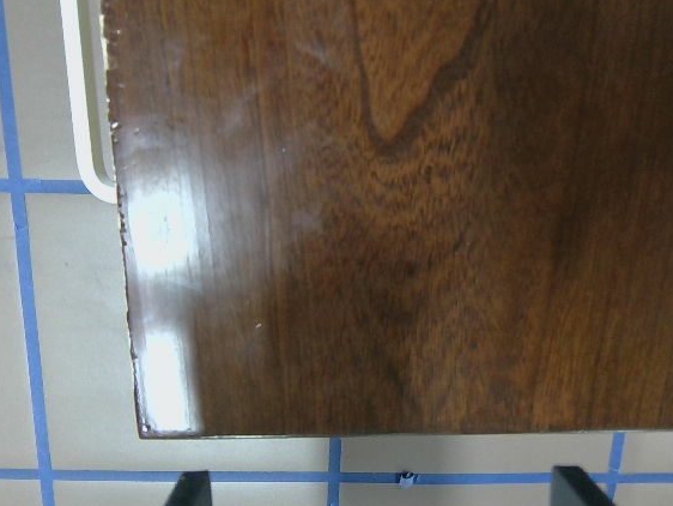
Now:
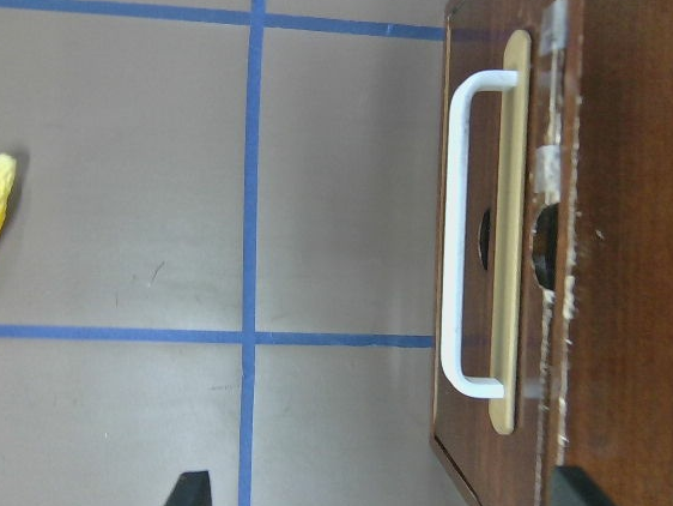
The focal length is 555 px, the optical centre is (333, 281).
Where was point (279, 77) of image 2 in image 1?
out of view
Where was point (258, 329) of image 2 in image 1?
[25, 175]
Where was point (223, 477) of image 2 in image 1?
[8, 334]
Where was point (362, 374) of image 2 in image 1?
hidden
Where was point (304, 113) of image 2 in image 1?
out of view
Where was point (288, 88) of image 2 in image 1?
out of view
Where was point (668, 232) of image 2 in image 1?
out of view
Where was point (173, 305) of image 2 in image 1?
out of view
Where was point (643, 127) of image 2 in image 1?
out of view
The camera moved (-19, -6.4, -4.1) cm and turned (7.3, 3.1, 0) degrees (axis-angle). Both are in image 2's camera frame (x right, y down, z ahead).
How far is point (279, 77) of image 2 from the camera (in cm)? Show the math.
Same point in image 1: out of view, so can't triangulate
Depth by eye ≈ 42.4 cm
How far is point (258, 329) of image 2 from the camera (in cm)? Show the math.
Same point in image 1: (25, 175)
Lens distortion: small
Without the rotation = (25, 175) rotated by (-7.3, -3.1, 0) degrees = (-10, 245)
Parallax in x = -10 - 258 = -268 px
Pixels from centre = -10 - 333 = -343 px
Depth = (focal length × move right - pixels from centre × move ahead) / parallax = (555 × (-19) - (-343) × (-4.1)) / (-268) = (-10545 - 1406.3) / (-268) = -11951.3 / (-268) = 44.6 cm
